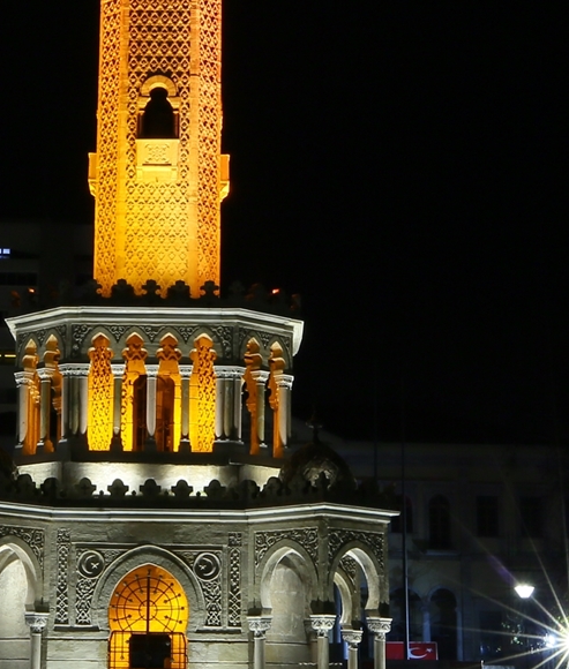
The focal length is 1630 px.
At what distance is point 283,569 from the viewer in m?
30.5

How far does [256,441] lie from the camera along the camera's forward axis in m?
31.0

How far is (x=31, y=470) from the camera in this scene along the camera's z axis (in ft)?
100

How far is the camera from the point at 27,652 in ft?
98.2

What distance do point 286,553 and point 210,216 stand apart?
6.76 m

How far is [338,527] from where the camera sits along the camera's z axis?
1146 inches

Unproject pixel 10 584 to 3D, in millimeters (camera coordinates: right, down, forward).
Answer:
(-5107, 4658, 30534)

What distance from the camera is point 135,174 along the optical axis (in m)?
31.6

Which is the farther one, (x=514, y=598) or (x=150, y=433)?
(x=514, y=598)

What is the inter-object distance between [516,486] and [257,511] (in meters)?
44.3

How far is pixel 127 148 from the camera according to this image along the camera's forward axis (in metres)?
31.6

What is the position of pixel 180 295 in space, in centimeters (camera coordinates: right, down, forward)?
(-193, -71, 3017)

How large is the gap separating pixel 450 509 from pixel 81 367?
43963 mm

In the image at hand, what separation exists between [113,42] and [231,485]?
9.24 metres

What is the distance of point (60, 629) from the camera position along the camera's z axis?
29193 mm

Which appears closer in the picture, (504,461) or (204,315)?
(204,315)

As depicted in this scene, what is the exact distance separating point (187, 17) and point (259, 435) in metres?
8.40

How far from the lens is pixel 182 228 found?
3134 centimetres

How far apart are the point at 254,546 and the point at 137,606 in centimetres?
246

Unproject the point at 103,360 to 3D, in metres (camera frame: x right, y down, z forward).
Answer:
(-3.39, 0.49, 30.42)

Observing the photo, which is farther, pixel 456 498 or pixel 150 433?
pixel 456 498
